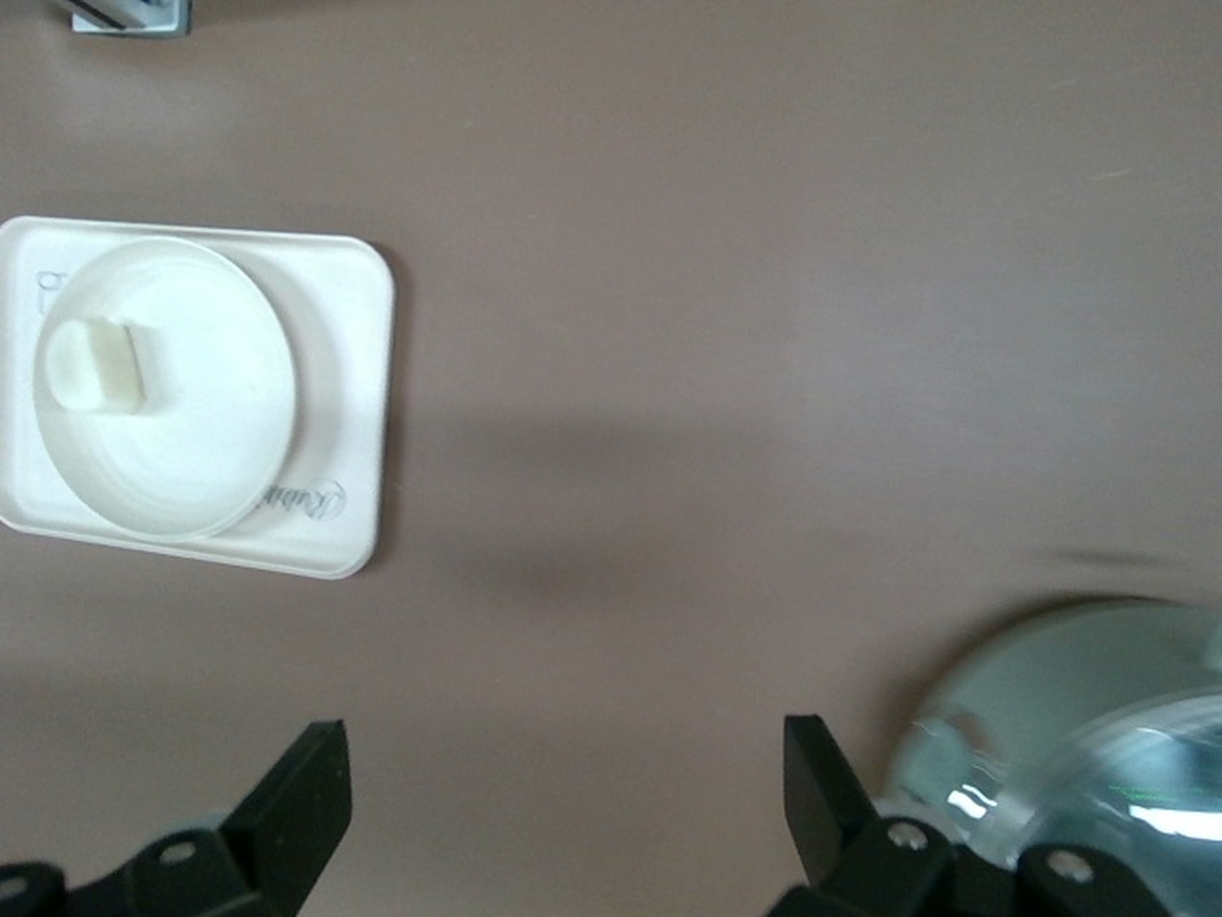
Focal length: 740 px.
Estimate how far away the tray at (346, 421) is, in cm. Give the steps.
Actual size ≈ 22.7 cm
Opposite edges: (179, 555), (200, 227)
Apparent size = √((200 − 179)² + (555 − 227)²) = 329 px
Depth = focal length × actual size / apparent size = 740 × 22.7 / 329 = 51.1 cm
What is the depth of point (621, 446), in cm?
45.5
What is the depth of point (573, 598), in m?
0.467
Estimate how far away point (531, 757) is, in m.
0.480
